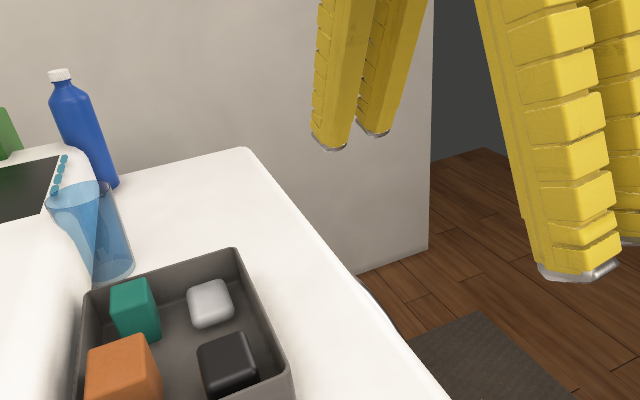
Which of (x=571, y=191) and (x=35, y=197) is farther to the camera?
(x=35, y=197)

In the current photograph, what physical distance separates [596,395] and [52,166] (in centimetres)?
153.5

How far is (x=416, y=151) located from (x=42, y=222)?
141.7 cm

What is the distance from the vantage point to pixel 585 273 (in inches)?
4.73

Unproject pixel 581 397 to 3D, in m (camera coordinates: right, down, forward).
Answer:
(0.781, 0.590, 1.289)

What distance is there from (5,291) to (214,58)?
1.01m

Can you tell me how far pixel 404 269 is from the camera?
189.1 centimetres

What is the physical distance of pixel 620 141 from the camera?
0.13 metres

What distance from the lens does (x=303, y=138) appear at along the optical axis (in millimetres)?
1517

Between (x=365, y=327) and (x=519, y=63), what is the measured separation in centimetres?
41.1

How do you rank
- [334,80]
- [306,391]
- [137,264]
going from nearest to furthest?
[334,80] → [306,391] → [137,264]

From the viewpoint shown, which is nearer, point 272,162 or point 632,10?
point 632,10

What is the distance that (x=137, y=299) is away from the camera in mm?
466

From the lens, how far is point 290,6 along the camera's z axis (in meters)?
1.32

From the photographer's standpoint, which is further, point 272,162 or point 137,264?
point 272,162

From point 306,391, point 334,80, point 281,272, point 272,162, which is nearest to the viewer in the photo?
point 334,80

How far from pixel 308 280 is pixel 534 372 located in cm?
115.1

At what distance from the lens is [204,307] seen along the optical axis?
50.3cm

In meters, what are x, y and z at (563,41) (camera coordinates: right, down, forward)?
(0.060, -0.039, 0.106)

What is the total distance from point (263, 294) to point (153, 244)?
0.780 ft

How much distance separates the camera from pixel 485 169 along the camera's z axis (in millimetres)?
2644

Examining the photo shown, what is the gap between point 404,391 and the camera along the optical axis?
41.0cm

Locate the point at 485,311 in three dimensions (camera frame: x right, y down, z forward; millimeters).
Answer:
(624, 421, 1628)
